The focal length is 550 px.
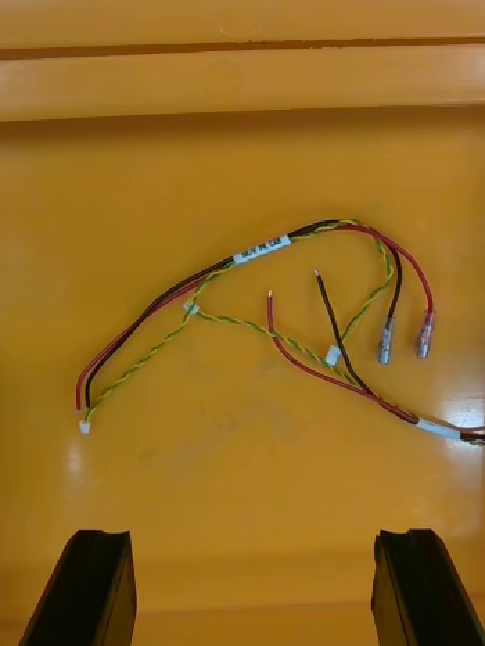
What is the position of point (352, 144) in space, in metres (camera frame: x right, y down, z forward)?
(0.043, -0.069, 0.207)

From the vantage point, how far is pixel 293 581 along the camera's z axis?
30.7cm

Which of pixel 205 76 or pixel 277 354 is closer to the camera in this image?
pixel 205 76

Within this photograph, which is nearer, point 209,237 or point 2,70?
point 2,70

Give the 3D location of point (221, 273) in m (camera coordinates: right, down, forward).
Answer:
(-0.009, -0.021, 0.227)

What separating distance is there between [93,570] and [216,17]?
0.412 ft

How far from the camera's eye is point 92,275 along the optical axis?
22.7cm

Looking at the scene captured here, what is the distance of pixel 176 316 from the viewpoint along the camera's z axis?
0.772 ft

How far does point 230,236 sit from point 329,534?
170 millimetres

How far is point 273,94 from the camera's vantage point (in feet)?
0.458

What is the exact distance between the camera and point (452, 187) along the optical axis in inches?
8.47

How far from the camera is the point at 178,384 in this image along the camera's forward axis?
0.250 meters

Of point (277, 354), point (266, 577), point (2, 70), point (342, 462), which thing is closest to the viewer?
point (2, 70)

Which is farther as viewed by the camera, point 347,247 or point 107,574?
point 347,247

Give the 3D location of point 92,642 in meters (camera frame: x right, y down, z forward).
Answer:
(-0.022, 0.046, 0.083)

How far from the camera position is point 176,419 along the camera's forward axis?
259 millimetres

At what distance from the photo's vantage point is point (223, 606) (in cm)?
31.4

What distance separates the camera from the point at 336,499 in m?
0.283

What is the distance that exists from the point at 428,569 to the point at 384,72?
11.6 centimetres

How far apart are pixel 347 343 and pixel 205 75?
0.140 metres

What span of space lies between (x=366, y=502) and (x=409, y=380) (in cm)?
7.3

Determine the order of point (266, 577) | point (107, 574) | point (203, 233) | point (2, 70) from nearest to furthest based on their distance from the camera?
point (107, 574) < point (2, 70) < point (203, 233) < point (266, 577)

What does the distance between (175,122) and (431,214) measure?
10.9cm
